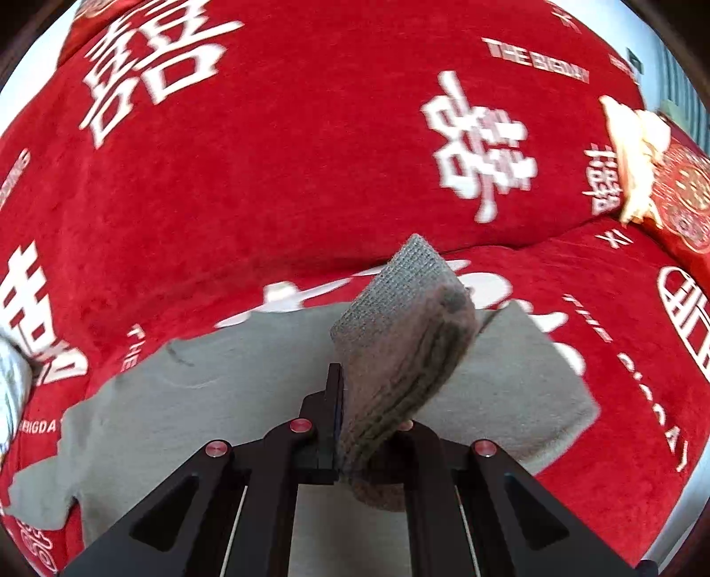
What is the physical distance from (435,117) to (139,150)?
0.35 meters

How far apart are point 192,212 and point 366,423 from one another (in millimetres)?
284

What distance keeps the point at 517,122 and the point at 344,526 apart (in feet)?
1.68

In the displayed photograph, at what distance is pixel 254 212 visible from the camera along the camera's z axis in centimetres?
26.2

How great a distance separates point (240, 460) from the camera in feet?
0.21

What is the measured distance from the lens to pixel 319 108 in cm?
23.7

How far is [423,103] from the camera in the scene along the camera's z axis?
254 millimetres

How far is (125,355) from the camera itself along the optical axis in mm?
318

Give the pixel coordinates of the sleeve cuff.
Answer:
(400,351)

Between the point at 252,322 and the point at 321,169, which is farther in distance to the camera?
the point at 252,322

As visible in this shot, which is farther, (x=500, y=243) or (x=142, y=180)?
(x=500, y=243)

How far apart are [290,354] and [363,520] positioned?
0.17 metres

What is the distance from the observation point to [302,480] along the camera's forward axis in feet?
0.21

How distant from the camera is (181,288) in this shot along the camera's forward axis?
0.29 meters

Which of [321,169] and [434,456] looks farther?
[321,169]

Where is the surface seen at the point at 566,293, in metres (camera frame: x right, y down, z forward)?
(0.304, -0.013, 0.293)

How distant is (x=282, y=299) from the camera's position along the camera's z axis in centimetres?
34.7

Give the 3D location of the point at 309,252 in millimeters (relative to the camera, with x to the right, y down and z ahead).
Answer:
(-43, -55, 298)
